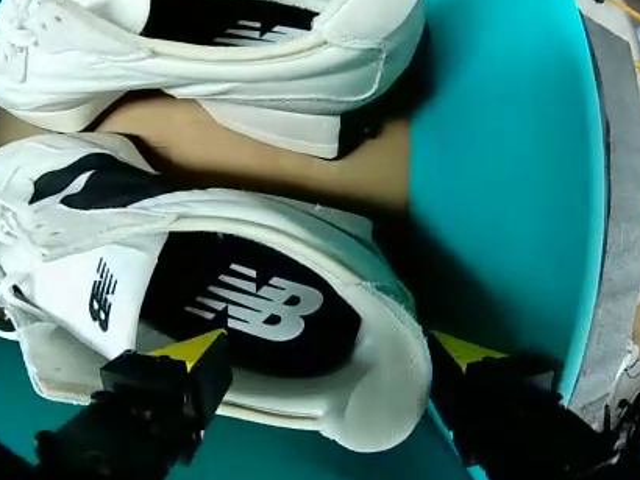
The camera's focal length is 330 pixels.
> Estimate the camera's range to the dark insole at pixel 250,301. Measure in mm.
Around 140 millimeters.
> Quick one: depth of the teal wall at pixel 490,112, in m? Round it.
0.10 meters, roughly.
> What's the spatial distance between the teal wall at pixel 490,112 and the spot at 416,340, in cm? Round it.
Best guess: 8 centimeters.
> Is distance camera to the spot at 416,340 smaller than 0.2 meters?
yes
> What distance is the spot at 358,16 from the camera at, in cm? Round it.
7 centimeters from the camera.
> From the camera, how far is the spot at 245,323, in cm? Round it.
Close to 14 centimeters.
